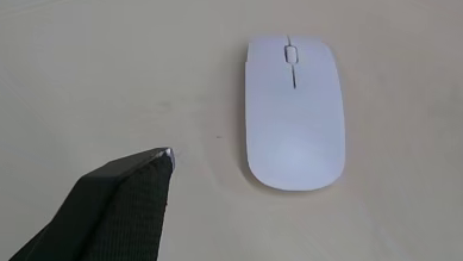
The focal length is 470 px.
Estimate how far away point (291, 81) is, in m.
0.283
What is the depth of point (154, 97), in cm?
28.2
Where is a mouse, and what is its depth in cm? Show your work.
Position in the image: (294, 98)
Edge pixels: (245, 113), (343, 113)
Apparent span = 343 - 245 = 98 px
True span ≈ 5.6 cm
Distance from the camera = focal length × true span / apparent span = 470 × 5.6 / 98 = 26.9 cm
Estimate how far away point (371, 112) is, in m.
0.291
